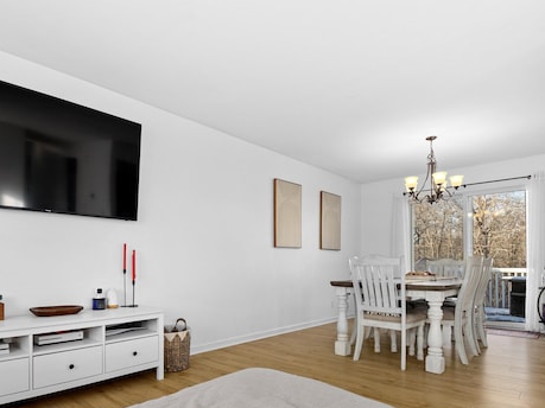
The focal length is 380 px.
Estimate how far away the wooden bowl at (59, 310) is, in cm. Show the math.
Endpoints: (30, 312), (83, 309)
True size ≈ 38.0 cm
Size in the image = √((83 - 30)² + (312 - 309)²) = 53 px
Distance = focal length · true size / size in the image = 380 · 38.0 / 53 = 272.5 cm
